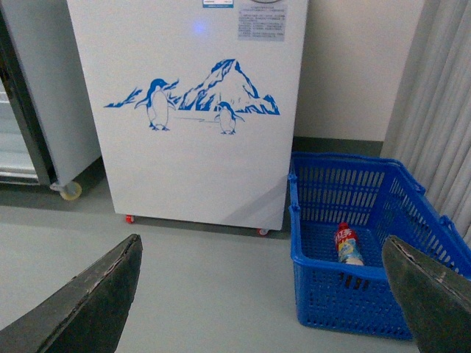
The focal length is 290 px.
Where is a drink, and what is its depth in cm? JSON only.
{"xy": [347, 244], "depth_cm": 78.1}
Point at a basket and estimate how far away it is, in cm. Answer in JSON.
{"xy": [353, 301], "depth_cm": 58.8}
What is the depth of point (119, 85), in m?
0.709
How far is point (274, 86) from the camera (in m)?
0.663
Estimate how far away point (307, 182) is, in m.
0.907
